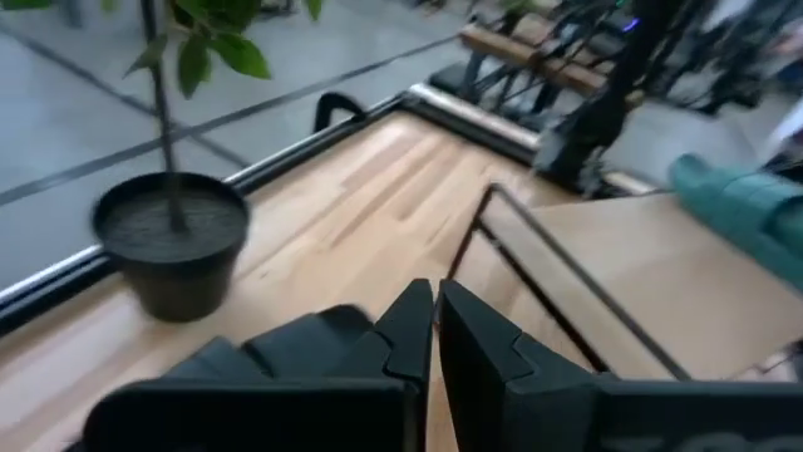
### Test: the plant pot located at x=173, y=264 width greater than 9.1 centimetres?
yes

